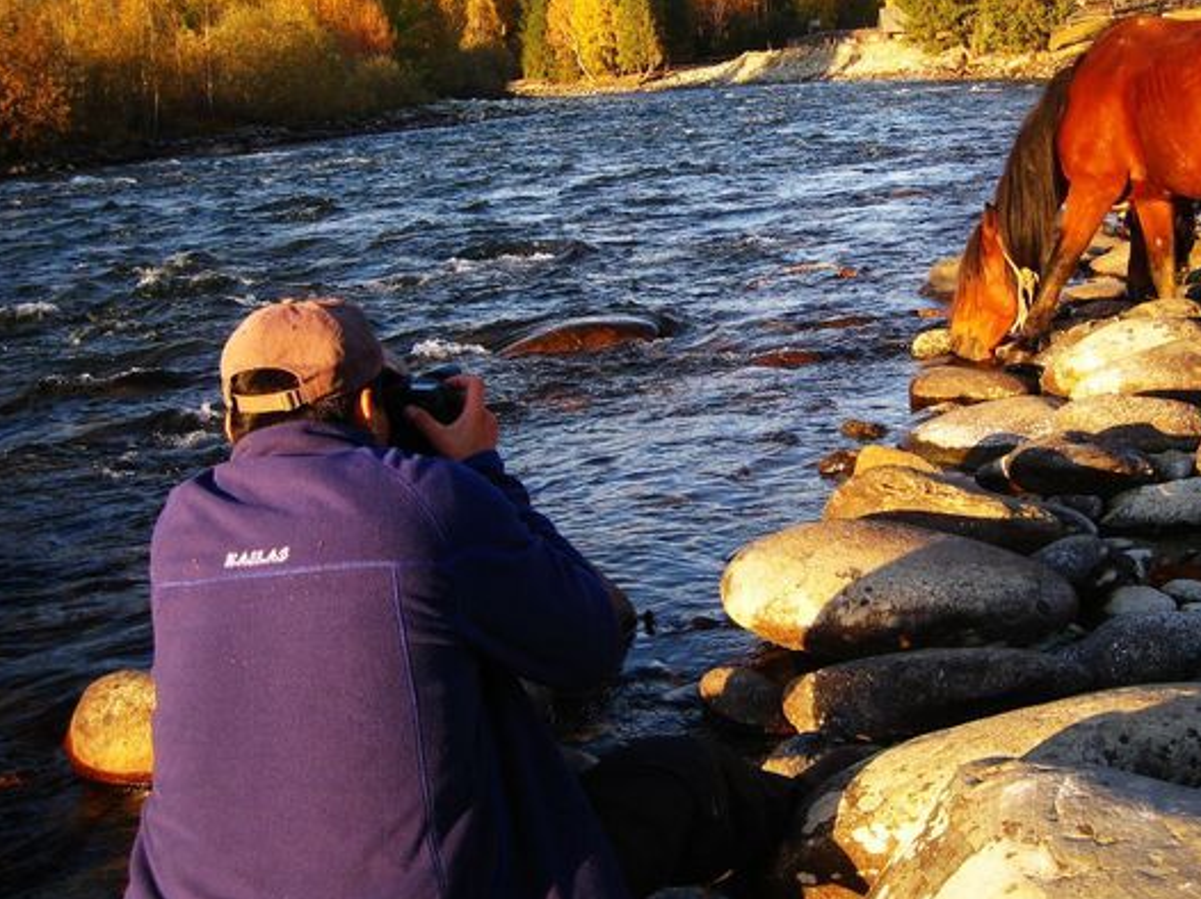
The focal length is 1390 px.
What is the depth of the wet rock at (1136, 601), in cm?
532.0
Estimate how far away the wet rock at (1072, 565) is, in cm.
549.6
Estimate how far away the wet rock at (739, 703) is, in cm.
494.1
